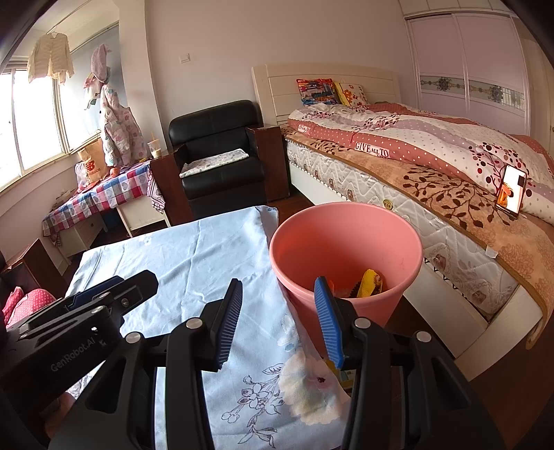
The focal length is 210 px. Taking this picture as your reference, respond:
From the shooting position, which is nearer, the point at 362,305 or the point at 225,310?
the point at 225,310

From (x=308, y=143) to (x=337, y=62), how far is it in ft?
5.043

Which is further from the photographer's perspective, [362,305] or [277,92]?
[277,92]

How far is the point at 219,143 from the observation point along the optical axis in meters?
1.645

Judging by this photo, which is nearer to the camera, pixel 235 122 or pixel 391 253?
pixel 391 253

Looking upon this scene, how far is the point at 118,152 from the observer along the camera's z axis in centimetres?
130.1

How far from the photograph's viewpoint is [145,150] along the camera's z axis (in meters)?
1.536

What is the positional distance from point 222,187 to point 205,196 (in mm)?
134

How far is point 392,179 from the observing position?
1.820ft

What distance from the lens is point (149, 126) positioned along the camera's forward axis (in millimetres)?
1532

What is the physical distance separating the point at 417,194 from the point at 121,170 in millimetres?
1891

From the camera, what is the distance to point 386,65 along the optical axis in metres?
1.781

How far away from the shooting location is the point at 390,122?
73.4 cm

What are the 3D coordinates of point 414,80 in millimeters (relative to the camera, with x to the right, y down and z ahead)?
(1885, -2050, 1952)

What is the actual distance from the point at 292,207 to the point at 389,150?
0.925 meters

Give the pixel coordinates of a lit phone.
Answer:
(512, 190)

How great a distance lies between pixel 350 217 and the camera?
0.379m

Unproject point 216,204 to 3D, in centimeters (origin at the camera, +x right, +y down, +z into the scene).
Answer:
(-42.6, -16.8, 142.7)

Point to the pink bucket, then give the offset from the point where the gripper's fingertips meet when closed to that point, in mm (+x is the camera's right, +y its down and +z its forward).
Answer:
(346,238), offset (130, -17, 264)
